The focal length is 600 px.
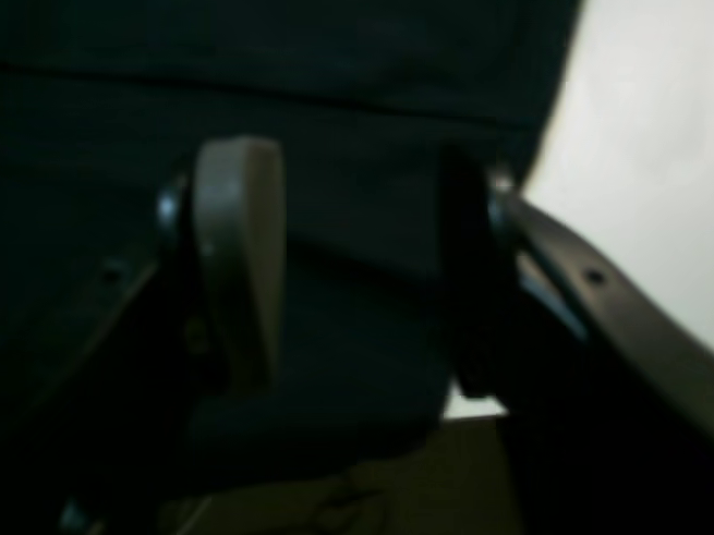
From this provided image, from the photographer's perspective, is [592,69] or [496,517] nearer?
[496,517]

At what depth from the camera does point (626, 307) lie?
0.241 ft

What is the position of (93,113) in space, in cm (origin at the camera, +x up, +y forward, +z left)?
(4.9, 18.5, 8.3)

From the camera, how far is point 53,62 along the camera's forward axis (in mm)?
185

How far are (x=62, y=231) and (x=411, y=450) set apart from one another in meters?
0.125

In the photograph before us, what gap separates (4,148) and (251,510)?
0.129 meters

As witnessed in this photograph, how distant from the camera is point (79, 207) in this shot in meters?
0.179

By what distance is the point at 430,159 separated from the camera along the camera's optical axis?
215 mm

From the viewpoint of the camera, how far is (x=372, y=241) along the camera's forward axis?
0.656 ft

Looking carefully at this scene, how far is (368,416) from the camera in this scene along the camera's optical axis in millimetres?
189

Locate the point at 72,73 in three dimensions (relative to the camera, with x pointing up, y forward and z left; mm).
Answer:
(62, 187, 91)

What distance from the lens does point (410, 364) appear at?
0.639 feet

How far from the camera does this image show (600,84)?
0.802 feet

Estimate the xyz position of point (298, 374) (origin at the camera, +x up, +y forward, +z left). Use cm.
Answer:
(-3.2, 18.5, 1.8)

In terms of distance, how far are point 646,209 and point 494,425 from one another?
0.111 meters

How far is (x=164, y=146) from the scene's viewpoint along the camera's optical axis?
18.9 centimetres

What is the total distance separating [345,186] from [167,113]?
6.3cm

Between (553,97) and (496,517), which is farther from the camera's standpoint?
(553,97)

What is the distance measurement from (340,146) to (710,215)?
160 millimetres

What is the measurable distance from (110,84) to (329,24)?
0.262 ft

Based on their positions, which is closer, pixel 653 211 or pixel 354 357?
pixel 354 357
